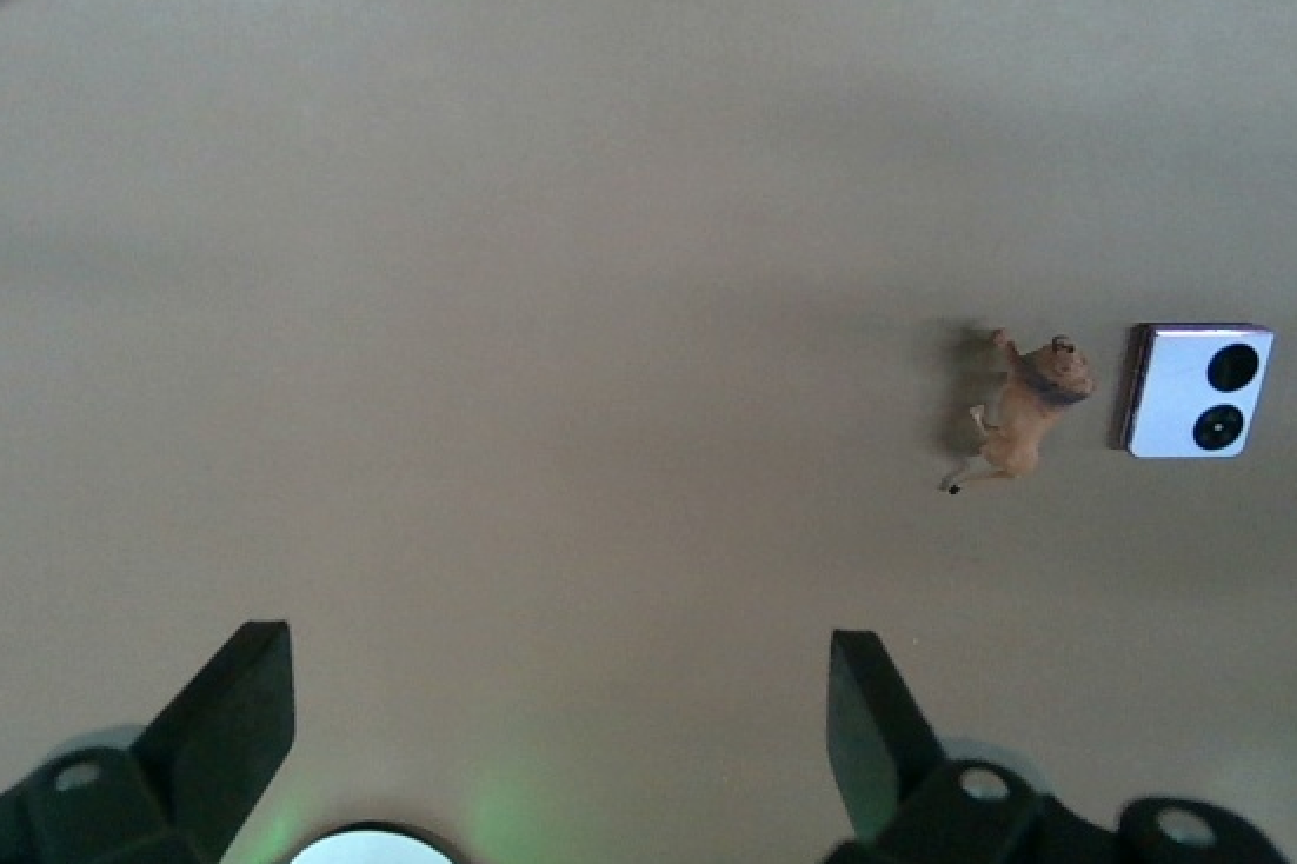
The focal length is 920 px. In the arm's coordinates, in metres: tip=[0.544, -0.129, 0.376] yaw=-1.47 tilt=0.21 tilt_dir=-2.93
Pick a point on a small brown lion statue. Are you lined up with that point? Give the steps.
Small brown lion statue: pixel (1048, 380)
Going straight down, the gripper lands at: (583, 254)
Gap right in the picture: about 0.250 m
Gap up in the picture: about -0.062 m
Picture right, in the arm's axes = (cos(yaw), sin(yaw)) = (cos(-1.47), sin(-1.47)) = (0.101, -0.995)
Picture up, in the arm's axes = (-sin(yaw), cos(yaw)) = (0.995, 0.101)
Move = gap right * picture right + gap up * picture up = 0.250 * (0.101, -0.995) + (-0.062) * (0.995, 0.101) = (-0.036, -0.255) m
Target = tip + move = (0.544, -0.129) + (-0.036, -0.255) = (0.508, -0.384) m
Length of the move = sqrt((-0.036)^2 + (-0.255)^2) = 0.258 m
Lined up (within 0.02 m)? 0.258 >= 0.02, so no
